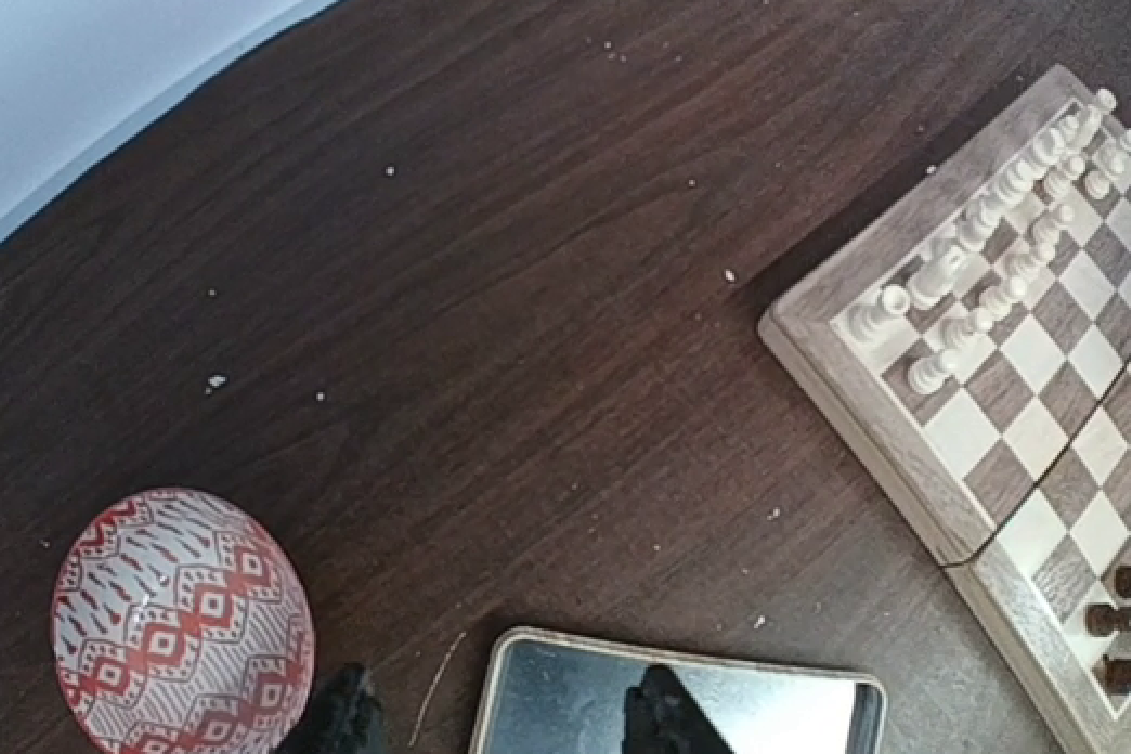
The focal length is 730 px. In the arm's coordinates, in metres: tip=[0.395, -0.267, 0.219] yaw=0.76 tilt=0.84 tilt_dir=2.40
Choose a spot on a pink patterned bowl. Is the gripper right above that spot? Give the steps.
Pink patterned bowl: at (180, 605)
Spot straight below the gripper: (539, 651)
Gap right in the image ≈ -0.157 m
Gap up in the image ≈ 0.011 m
Image right, in the arm's axes = (cos(yaw), sin(yaw)) = (cos(0.76), sin(0.76)) = (0.725, 0.689)
Image up, in the arm's axes = (-sin(yaw), cos(yaw)) = (-0.689, 0.725)
Move = gap right × image right + gap up × image up = -0.157 × (0.725, 0.689) + 0.011 × (-0.689, 0.725) = (-0.121, -0.100) m
Goal = tip + move = (0.395, -0.267) + (-0.121, -0.100) = (0.274, -0.367) m
Length of the move = √((-0.121)² + (-0.100)²) = 0.157 m
Lined up (within 0.02 m)? 0.157 ≥ 0.02, so no
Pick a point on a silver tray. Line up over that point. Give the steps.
Silver tray: at (802, 729)
Spot straight below the gripper: (539, 651)
Gap right in the image ≈ 0.112 m
Gap up in the image ≈ -0.040 m
Image right, in the arm's axes = (cos(yaw), sin(yaw)) = (cos(0.76), sin(0.76)) = (0.725, 0.689)
Image up, in the arm's axes = (-sin(yaw), cos(yaw)) = (-0.689, 0.725)
Move = gap right × image right + gap up × image up = 0.112 × (0.725, 0.689) + (-0.040) × (-0.689, 0.725) = (0.109, 0.048) m
Goal = tip + move = (0.395, -0.267) + (0.109, 0.048) = (0.504, -0.219) m
Length of the move = √(0.109² + 0.048²) = 0.119 m
Lined up already (within 0.02 m)? 0.119 ≥ 0.02, so no
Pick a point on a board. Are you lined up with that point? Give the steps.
Board: at (1008, 447)
Spot straight below the gripper: (539, 651)
Gap right in the image ≈ 0.213 m
Gap up in the image ≈ 0.070 m
Image right, in the arm's axes = (cos(yaw), sin(yaw)) = (cos(0.76), sin(0.76)) = (0.725, 0.689)
Image up, in the arm's axes = (-sin(yaw), cos(yaw)) = (-0.689, 0.725)
Move = gap right × image right + gap up × image up = 0.213 × (0.725, 0.689) + 0.070 × (-0.689, 0.725) = (0.106, 0.198) m
Goal = tip + move = (0.395, -0.267) + (0.106, 0.198) = (0.501, -0.069) m
Length of the move = √(0.106² + 0.198²) = 0.225 m
Lined up (within 0.02 m)? 0.225 ≥ 0.02, so no
